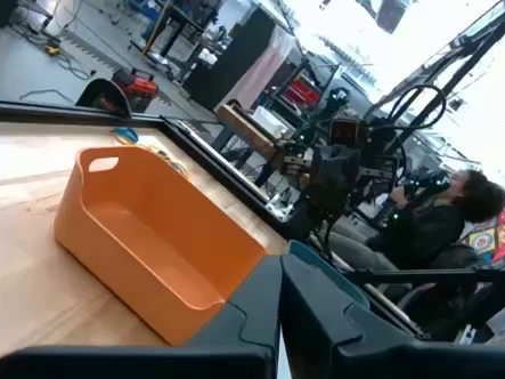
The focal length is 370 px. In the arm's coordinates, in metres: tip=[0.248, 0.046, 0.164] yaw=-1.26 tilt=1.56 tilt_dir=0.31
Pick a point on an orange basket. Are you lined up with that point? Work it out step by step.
Orange basket: at (153, 239)
Going straight down, the gripper lands: below the image
Gap right in the image ≈ -0.022 m
Gap up in the image ≈ 0.294 m
Image right, in the arm's axes = (cos(yaw), sin(yaw)) = (cos(-1.26), sin(-1.26)) = (0.306, -0.952)
Image up, in the arm's axes = (-sin(yaw), cos(yaw)) = (0.952, 0.306)
Move = gap right × image right + gap up × image up = -0.022 × (0.306, -0.952) + 0.294 × (0.952, 0.306) = (0.273, 0.111) m
Goal = tip + move = (0.248, 0.046) + (0.273, 0.111) = (0.521, 0.157) m
Distance to move = √(0.273² + 0.111²) = 0.295 m
Lined up (within 0.02 m)? 0.295 ≥ 0.02, so no
